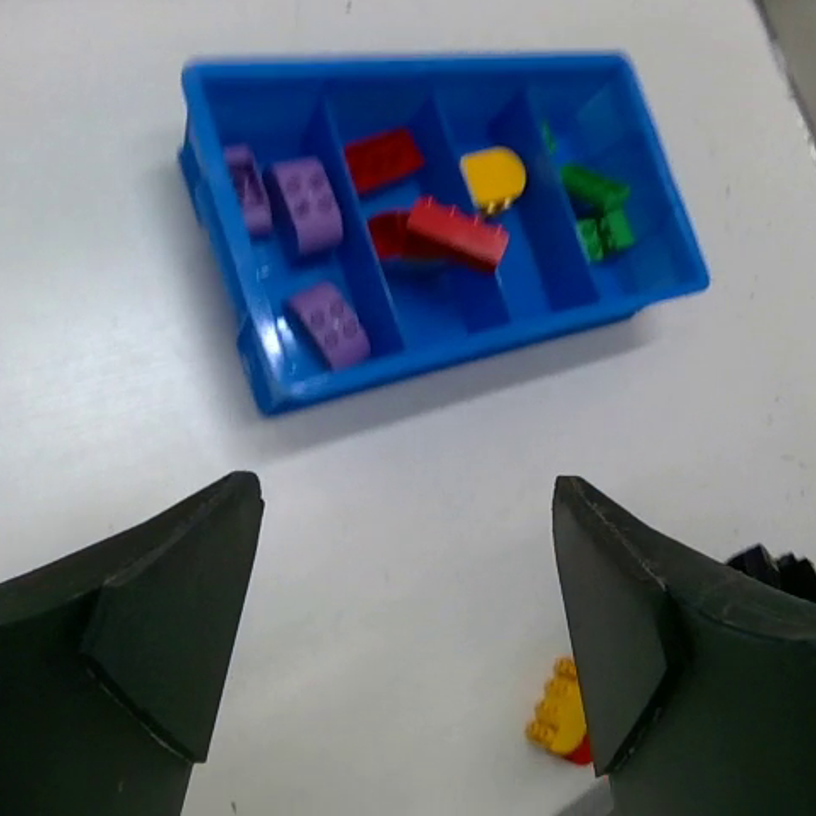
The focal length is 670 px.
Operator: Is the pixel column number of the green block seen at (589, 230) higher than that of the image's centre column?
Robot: yes
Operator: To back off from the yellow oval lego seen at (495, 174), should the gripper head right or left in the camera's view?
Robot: left
